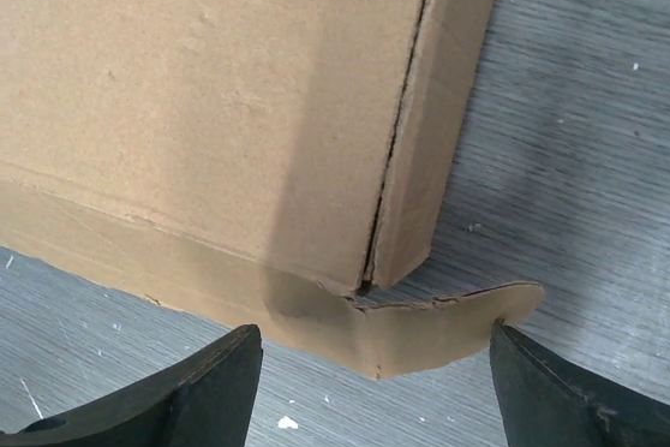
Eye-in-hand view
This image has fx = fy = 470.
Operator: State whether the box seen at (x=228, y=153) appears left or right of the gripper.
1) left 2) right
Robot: 1
